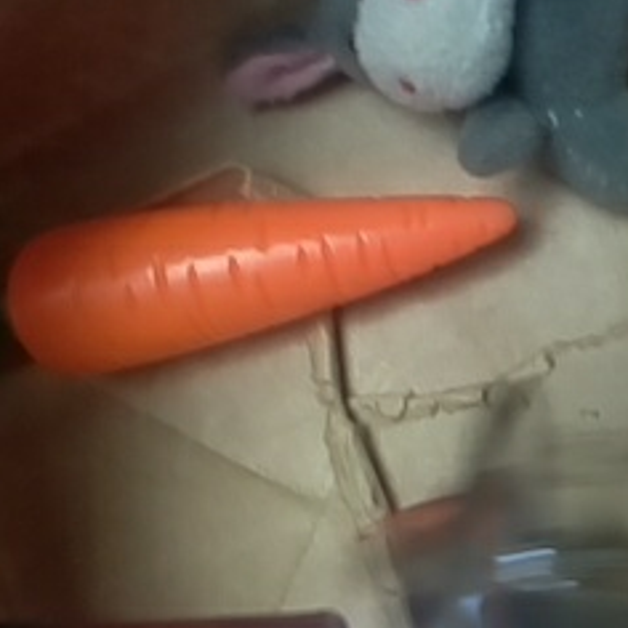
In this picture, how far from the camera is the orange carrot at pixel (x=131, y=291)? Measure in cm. 16.0 cm
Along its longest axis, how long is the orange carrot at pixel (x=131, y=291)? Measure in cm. 9.6 cm
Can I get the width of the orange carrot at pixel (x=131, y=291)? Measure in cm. 2.3 cm
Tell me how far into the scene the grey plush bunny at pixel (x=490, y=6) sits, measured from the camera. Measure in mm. 131 mm
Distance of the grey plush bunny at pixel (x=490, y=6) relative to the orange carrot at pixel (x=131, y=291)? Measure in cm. 8.0 cm
